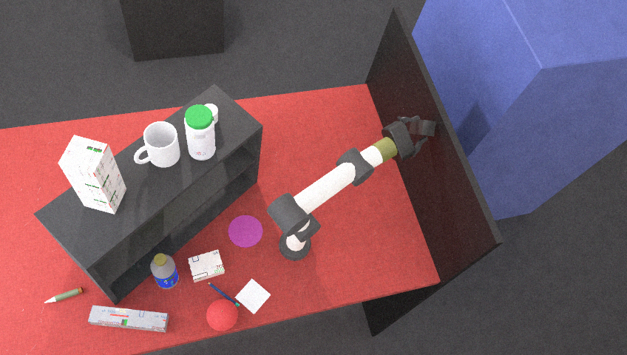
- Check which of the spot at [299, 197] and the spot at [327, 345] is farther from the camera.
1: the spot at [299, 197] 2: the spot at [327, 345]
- 2
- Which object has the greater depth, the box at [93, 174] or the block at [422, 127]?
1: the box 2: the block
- 2
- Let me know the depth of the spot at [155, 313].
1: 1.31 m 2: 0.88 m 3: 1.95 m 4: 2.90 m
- 1
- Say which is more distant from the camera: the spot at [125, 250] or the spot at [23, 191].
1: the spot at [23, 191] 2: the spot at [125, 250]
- 1
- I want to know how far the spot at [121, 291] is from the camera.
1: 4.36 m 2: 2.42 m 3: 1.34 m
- 3
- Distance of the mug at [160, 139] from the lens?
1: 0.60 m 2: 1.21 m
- 2
